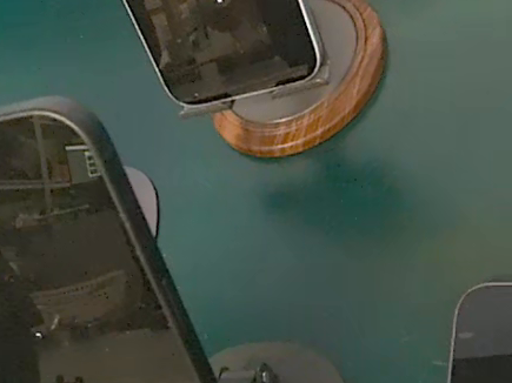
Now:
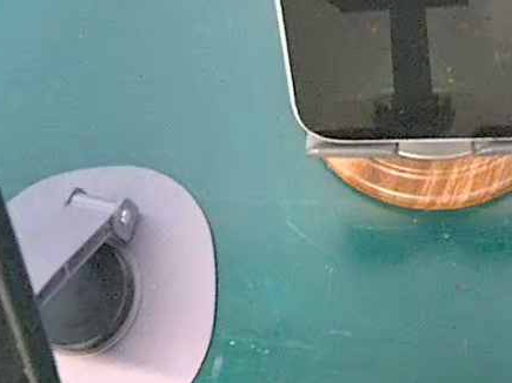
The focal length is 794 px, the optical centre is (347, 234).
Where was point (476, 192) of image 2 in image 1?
[308, 136]
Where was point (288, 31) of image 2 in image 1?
[146, 37]
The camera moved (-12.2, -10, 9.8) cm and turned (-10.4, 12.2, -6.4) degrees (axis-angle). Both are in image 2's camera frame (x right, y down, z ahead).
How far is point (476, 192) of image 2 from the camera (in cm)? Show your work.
In image 1: (308, 136)
Lens distortion: small, but non-square pixels can throw off triangulation
Estimated depth ≈ 23.7 cm
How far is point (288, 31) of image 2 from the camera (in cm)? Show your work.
In image 1: (146, 37)
Lens distortion: small, but non-square pixels can throw off triangulation
Estimated depth ≈ 18.2 cm
